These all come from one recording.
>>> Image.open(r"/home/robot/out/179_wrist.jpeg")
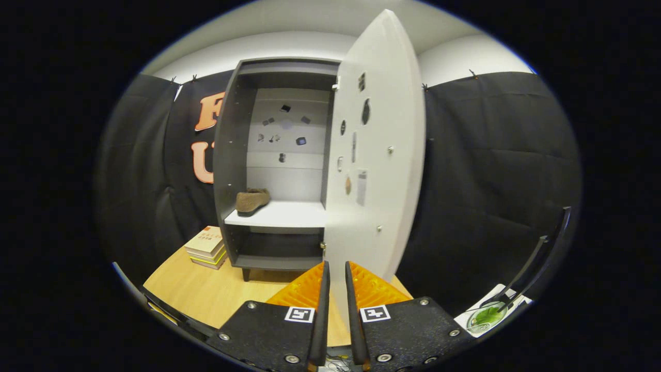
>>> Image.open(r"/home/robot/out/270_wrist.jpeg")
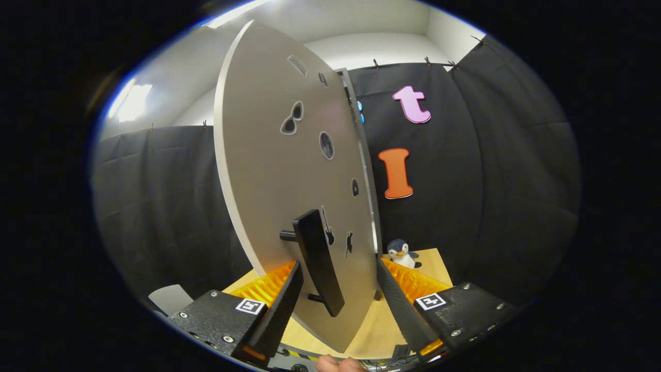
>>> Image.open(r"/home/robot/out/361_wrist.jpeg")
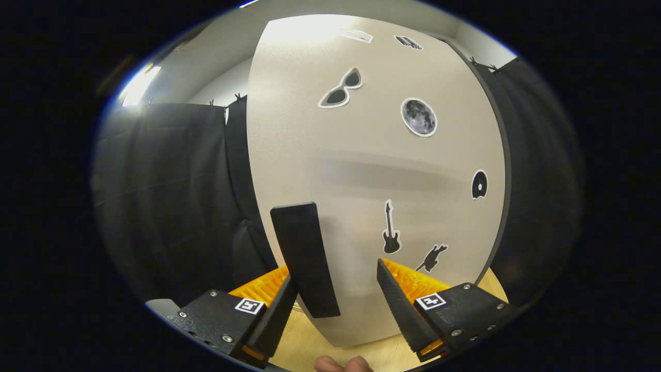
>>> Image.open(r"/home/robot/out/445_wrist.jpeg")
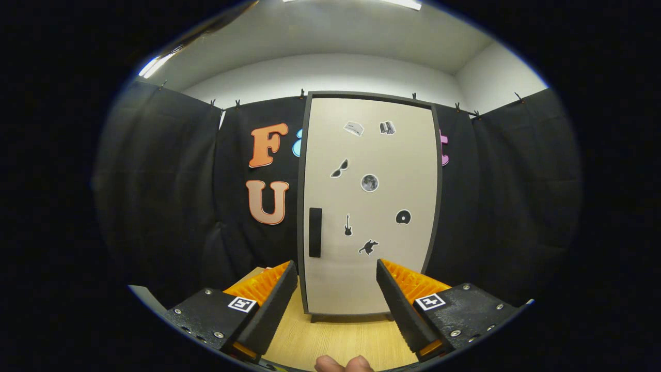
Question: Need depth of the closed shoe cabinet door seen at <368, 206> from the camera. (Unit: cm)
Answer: 40.1

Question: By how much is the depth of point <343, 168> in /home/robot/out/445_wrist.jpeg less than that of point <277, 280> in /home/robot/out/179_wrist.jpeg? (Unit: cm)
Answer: 15.1

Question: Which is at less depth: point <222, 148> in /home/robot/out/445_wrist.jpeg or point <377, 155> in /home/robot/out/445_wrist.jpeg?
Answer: point <377, 155> in /home/robot/out/445_wrist.jpeg

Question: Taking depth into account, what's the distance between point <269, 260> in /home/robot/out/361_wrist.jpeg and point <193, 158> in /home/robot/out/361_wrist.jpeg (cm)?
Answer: 87.9

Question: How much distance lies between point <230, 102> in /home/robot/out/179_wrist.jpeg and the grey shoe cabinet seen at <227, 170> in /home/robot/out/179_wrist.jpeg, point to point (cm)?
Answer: 25.9

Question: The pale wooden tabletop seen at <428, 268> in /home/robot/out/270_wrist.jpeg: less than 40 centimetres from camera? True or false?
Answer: False

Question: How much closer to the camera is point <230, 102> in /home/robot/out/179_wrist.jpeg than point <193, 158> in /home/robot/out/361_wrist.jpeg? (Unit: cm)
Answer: 34.7

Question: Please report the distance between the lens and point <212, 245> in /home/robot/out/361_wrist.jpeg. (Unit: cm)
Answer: 75.2

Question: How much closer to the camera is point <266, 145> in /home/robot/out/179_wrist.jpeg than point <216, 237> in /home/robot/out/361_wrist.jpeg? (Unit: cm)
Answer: 10.8

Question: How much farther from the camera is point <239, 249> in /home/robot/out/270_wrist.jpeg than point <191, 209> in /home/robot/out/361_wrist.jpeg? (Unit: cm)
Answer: 40.4

